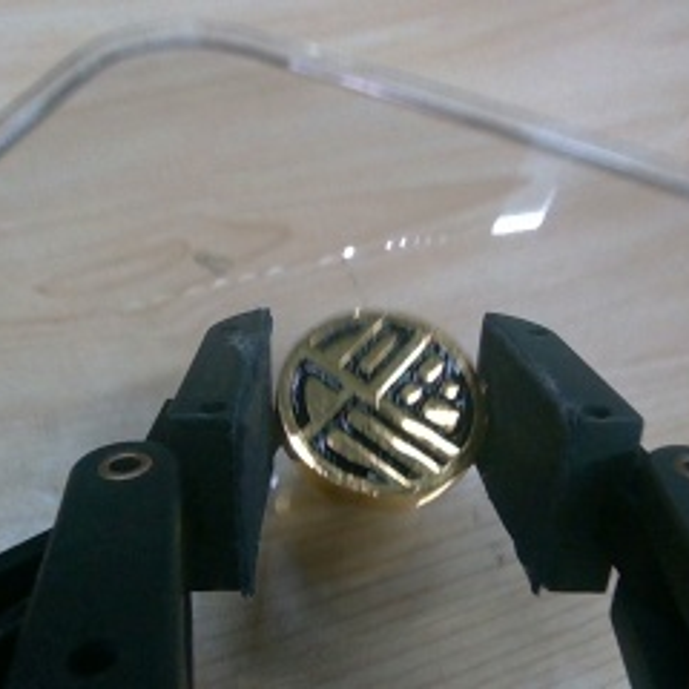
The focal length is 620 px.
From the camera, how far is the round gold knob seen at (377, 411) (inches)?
Around 3.5 inches.

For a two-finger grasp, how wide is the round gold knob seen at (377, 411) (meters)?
Probably around 0.029 meters.

